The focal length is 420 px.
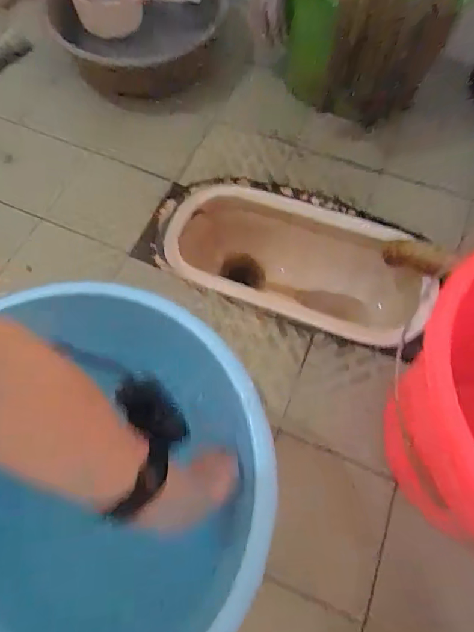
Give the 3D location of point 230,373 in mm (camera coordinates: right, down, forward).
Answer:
(-7, 54, 396)

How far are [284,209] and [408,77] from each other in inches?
13.33

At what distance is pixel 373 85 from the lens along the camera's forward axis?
856mm

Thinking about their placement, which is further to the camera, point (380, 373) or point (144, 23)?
point (144, 23)

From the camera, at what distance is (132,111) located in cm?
96.6

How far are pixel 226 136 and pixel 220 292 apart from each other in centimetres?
41.8

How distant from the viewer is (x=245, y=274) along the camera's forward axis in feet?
3.155

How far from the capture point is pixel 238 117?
97.9 cm

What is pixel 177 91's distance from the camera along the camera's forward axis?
957mm

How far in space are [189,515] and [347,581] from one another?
0.332 m

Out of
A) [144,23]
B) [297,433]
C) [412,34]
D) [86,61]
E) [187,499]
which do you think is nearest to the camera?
[187,499]

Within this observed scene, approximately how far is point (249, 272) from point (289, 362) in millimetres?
286

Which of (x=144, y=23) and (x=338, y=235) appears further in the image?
(x=144, y=23)

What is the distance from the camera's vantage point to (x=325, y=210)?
89.6 centimetres

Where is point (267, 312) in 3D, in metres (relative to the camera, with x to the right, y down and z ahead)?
(0.059, -0.007, 0.791)

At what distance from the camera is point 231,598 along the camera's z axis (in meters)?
0.310

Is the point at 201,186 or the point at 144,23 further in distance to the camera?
the point at 144,23

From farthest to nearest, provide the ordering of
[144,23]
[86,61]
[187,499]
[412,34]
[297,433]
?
[144,23] → [86,61] → [412,34] → [297,433] → [187,499]

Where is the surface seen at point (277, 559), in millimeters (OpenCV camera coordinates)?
(57, 344, 592)

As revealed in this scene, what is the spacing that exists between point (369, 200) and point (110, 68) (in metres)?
0.650

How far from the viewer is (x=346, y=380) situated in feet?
2.366

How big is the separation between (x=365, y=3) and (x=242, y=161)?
1.249 ft

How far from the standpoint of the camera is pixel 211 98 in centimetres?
96.6
